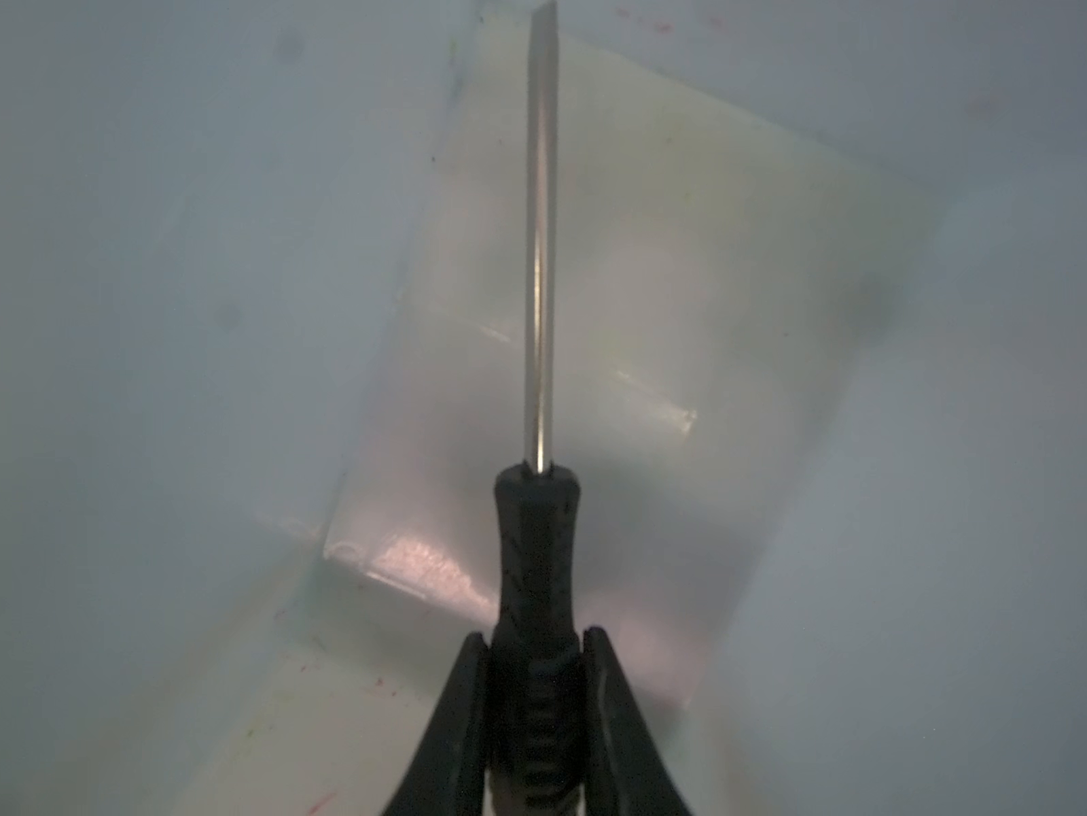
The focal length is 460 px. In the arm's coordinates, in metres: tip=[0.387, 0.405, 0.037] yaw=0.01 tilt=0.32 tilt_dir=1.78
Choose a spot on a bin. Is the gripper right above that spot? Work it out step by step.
Bin: pixel (120, 283)
Where the gripper would land: (511, 655)
Gap right in the picture ≈ -0.095 m
Gap up in the picture ≈ 0.073 m
Picture right, in the arm's axes = (cos(yaw), sin(yaw)) = (cos(0.01), sin(0.01)) = (1.000, 0.010)
Picture up, in the arm's axes = (-sin(yaw), cos(yaw)) = (-0.010, 1.000)
Move = gap right · picture right + gap up · picture up = -0.095 · (1.000, 0.010) + 0.073 · (-0.010, 1.000) = (-0.096, 0.072) m
Goal = tip + move = (0.387, 0.405) + (-0.096, 0.072) = (0.291, 0.477) m
Length of the move = √((-0.096)² + 0.072²) = 0.120 m
Lined up (within 0.02 m)? 0.120 ≥ 0.02, so no
